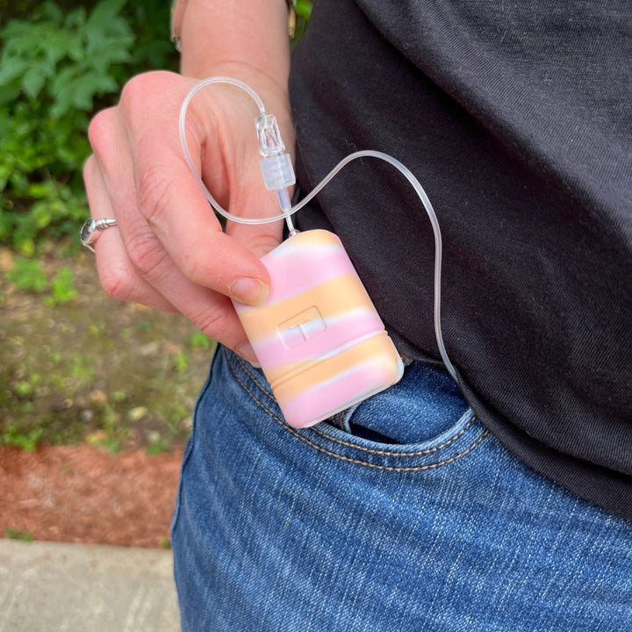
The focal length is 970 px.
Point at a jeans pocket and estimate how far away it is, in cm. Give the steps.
Location: (381, 415)
Endpoints: (241, 394), (484, 436)
Size in pixels = sqrt((484 - 241)**2 + (436 - 394)**2) = 247 px
Actual size ~ 8.8 cm
Distance = focal length * actual size / size in pixels = 970 * 8.8 / 247 = 34.6 cm
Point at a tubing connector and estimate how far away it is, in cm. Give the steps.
Location: (275, 159)
Endpoints: (263, 112), (287, 210)
Size in pixels = sqrt((287 - 263)**2 + (210 - 112)**2) = 101 px
Actual size ~ 3.8 cm
Distance = focal length * actual size / size in pixels = 970 * 3.8 / 101 = 36.5 cm
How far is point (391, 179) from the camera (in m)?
0.351
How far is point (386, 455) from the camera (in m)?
0.345
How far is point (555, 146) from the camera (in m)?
0.309
